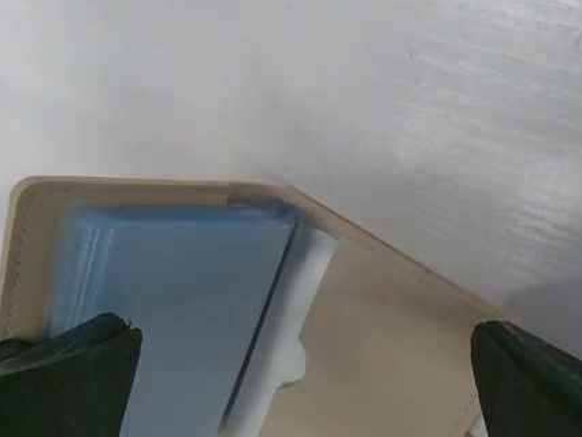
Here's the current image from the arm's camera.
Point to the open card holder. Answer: (380,385)
